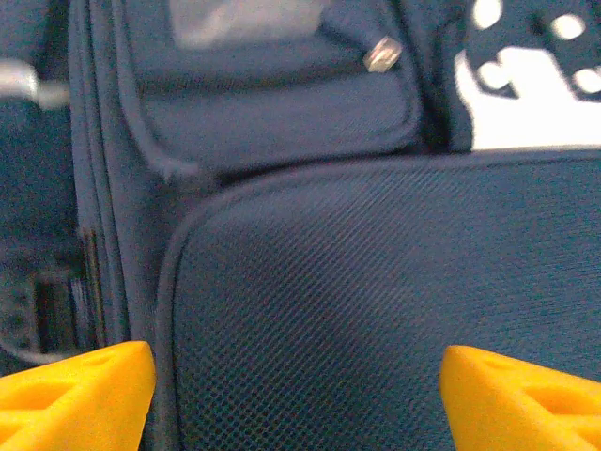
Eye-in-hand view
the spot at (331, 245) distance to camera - 5 in.
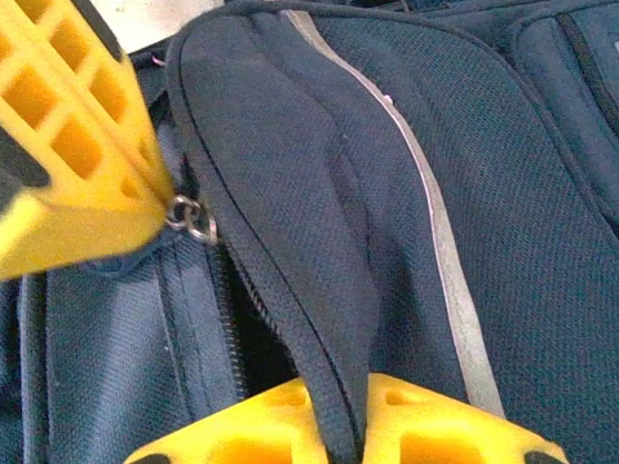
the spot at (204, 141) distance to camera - 4 in.
